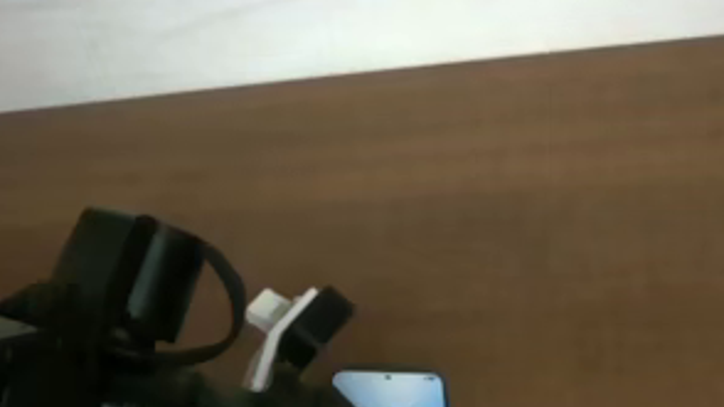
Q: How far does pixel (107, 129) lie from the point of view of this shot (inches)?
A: 31.9
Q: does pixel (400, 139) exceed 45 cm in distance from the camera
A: Yes
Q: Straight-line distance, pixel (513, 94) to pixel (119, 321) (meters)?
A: 0.391
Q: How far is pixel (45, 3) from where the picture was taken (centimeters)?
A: 74.9
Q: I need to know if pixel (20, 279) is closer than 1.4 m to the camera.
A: Yes
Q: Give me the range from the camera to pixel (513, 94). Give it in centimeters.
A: 67.2
